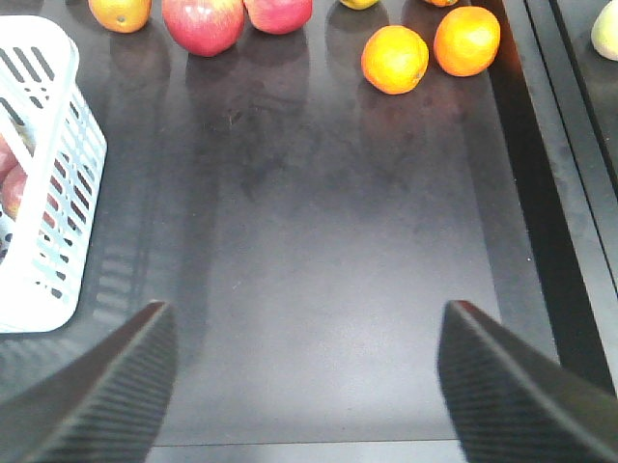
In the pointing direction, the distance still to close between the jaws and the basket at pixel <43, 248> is 26.0 centimetres.
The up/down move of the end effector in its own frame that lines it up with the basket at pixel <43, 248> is 9.2 centimetres down.
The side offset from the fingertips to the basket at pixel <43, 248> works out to 21.3 centimetres to the left.
